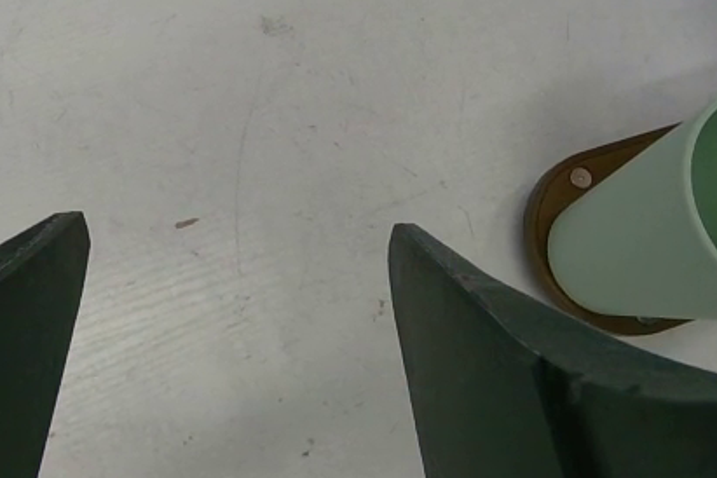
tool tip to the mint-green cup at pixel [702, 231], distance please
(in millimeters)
roughly 173 millimeters

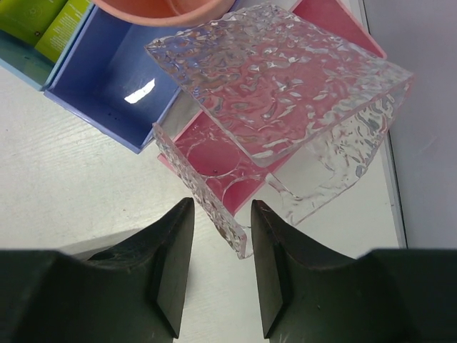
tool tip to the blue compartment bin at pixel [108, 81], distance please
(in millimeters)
roughly 180 millimeters

